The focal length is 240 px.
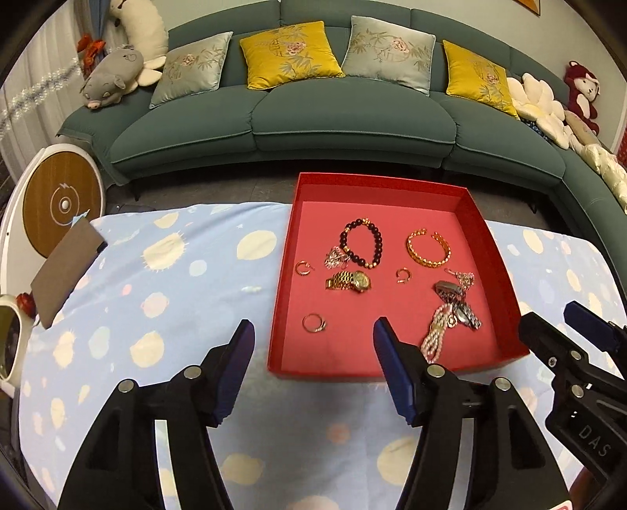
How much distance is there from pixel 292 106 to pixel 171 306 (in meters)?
0.715

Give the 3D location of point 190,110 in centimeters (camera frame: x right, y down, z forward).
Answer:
(-48.5, -59.4, 71.6)

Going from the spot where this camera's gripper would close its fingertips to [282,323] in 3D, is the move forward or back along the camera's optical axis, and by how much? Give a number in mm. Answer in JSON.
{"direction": "forward", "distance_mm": 82}

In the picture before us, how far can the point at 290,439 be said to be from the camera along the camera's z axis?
0.552ft

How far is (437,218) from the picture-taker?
31.6 centimetres

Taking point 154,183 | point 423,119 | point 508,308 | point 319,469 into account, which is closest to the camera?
point 319,469

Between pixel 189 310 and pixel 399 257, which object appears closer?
pixel 189 310

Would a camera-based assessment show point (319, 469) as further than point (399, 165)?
No

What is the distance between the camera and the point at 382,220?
12.35 inches

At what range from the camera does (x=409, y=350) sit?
8.4 centimetres

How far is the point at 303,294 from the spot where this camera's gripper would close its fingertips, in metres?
0.122

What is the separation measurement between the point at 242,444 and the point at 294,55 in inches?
47.69

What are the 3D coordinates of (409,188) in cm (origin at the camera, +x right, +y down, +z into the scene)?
(12.9, -10.2, 30.2)

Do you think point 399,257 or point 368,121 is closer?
point 399,257

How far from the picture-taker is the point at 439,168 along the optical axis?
2.767ft

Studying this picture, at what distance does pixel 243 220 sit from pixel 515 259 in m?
0.403

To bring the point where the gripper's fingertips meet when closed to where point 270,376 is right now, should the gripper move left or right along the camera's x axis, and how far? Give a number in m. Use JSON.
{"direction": "left", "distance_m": 0.041}

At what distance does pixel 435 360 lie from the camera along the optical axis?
0.199 meters

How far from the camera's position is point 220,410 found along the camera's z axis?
0.063 metres

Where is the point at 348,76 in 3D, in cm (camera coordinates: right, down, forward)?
(14.8, -83.6, 84.5)

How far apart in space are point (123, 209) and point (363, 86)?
1.210 m

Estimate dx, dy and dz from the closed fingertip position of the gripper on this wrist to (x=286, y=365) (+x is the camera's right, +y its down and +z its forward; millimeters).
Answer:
(-26, 58, 77)

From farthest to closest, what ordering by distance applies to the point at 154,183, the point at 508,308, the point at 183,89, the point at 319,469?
the point at 154,183
the point at 183,89
the point at 508,308
the point at 319,469

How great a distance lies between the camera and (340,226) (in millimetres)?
307

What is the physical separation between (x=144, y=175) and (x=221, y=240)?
0.930 metres

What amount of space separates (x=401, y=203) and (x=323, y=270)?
15.7 cm

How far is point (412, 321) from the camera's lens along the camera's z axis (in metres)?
0.231
